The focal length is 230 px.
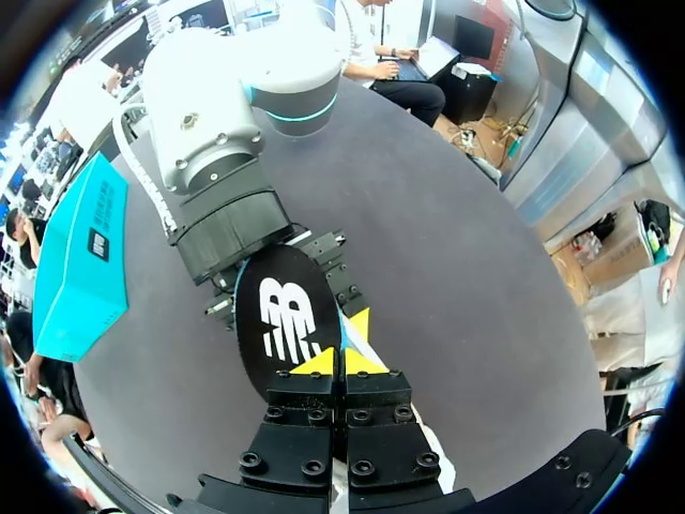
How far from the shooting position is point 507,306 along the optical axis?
9.49 inches

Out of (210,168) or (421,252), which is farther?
(421,252)

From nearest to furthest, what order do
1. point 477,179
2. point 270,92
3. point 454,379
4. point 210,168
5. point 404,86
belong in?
point 210,168 < point 270,92 < point 454,379 < point 477,179 < point 404,86

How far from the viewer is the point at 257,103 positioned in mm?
186

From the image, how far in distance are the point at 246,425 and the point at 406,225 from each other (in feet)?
1.051

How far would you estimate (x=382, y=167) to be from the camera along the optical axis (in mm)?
327

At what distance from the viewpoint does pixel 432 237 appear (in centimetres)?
28.0

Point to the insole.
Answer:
(284, 320)

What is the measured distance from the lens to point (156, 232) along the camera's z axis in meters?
0.296

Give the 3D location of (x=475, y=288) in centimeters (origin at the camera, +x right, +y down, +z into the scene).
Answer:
(17.3, 3.4, 25.3)

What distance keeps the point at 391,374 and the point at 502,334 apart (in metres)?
0.240

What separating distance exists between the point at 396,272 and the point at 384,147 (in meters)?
0.224

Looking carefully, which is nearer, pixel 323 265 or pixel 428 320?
pixel 323 265

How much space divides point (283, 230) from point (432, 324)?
20.4cm

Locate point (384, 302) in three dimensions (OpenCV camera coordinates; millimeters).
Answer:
(50, 46, 250)

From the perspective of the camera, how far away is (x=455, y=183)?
0.316 metres

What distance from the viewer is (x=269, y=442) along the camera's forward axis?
52mm

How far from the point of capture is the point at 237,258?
0.323 feet
